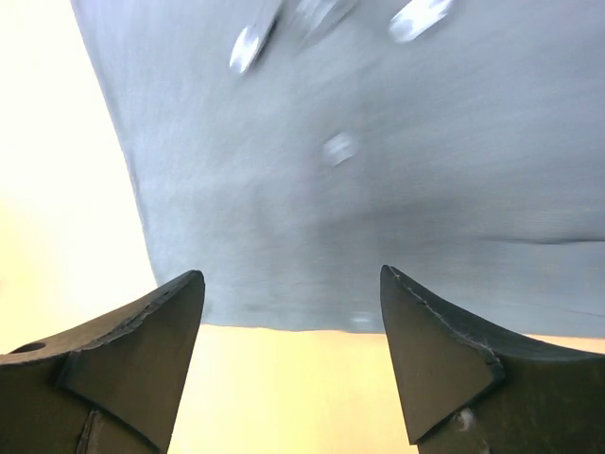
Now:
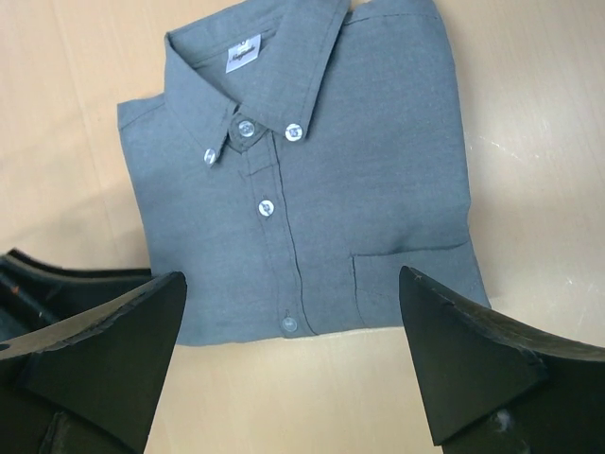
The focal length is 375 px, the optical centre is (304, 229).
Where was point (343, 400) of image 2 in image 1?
hidden
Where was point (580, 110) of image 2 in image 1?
out of view
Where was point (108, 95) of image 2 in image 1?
out of view
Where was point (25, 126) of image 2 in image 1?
out of view
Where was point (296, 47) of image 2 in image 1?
out of view
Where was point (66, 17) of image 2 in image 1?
out of view
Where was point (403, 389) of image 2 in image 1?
hidden
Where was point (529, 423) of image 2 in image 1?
on the gripper
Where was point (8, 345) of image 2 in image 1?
on the gripper
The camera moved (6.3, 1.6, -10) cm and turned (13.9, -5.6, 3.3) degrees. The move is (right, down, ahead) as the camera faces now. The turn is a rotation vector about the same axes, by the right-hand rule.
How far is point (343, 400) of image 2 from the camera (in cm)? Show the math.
In image 1: hidden, so can't triangulate
Depth by eye ≈ 29.4 cm
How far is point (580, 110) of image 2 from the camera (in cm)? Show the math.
In image 1: out of view, so can't triangulate
Depth by eye ≈ 21.7 cm
